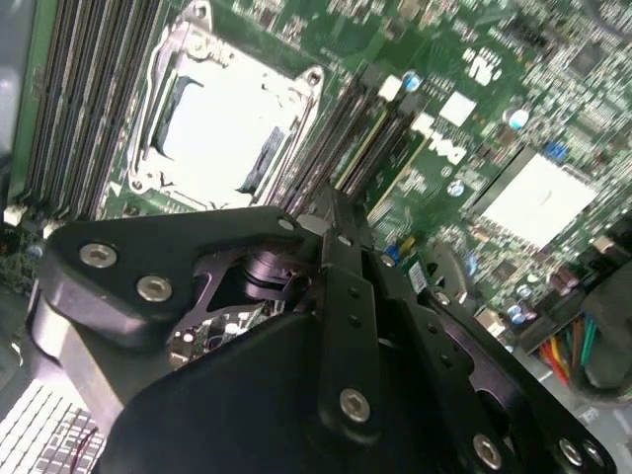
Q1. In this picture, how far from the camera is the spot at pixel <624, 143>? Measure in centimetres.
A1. It's 19.3 cm away.

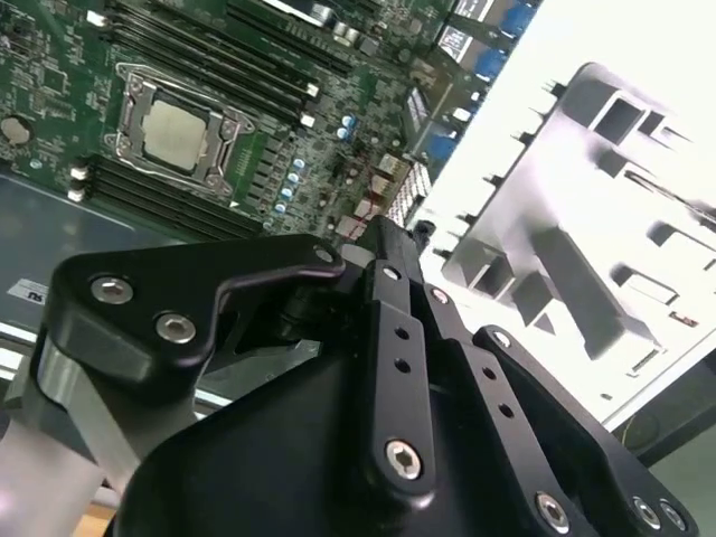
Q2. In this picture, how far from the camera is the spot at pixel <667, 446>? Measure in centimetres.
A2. It's 182.8 cm away.

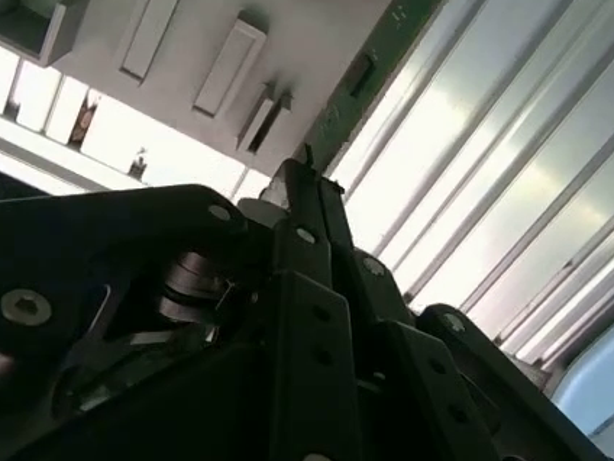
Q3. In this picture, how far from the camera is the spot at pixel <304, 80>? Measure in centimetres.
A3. It's 31.3 cm away.

